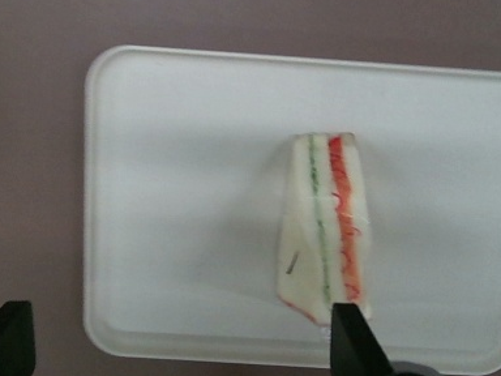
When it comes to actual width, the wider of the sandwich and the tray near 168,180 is the tray.
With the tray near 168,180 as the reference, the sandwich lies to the right in the picture.
